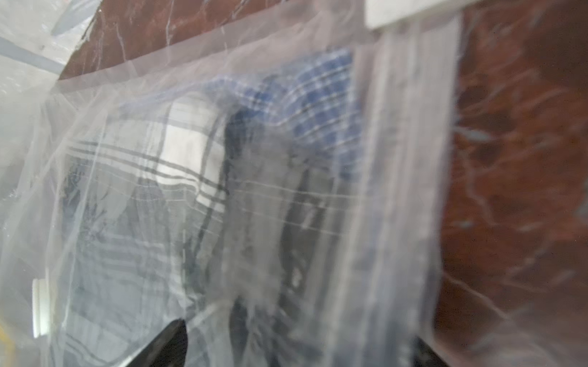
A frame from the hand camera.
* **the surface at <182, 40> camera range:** 0.17 m
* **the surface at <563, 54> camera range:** 0.08 m
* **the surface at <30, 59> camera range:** 0.27 m
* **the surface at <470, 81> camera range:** 0.09 m
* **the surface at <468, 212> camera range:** 0.09 m
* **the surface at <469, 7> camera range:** 0.09 m
